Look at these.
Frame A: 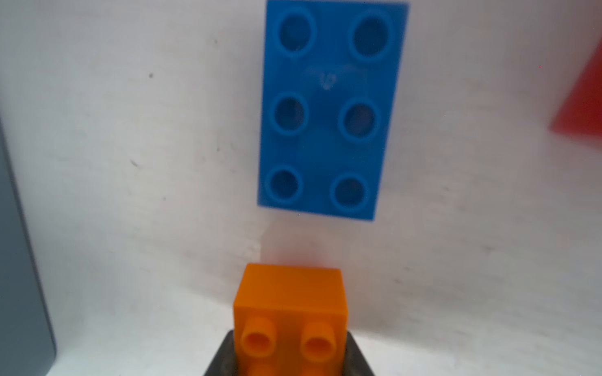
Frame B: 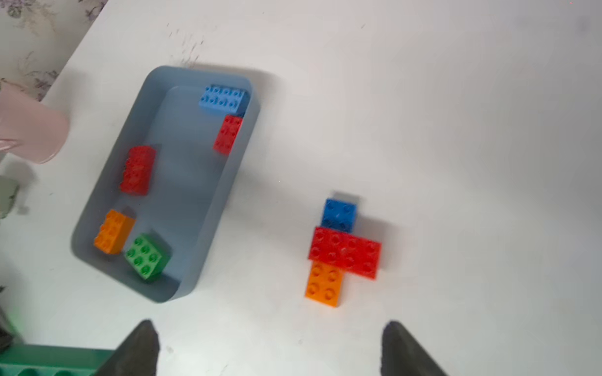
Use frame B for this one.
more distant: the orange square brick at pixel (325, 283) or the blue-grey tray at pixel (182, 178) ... The blue-grey tray.
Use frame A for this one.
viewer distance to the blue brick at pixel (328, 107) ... 6.5cm.
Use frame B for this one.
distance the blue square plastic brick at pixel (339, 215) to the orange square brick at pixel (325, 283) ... 6.5cm.
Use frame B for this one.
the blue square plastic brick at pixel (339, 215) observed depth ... 35.0cm.
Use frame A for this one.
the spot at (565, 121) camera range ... 7.8cm.
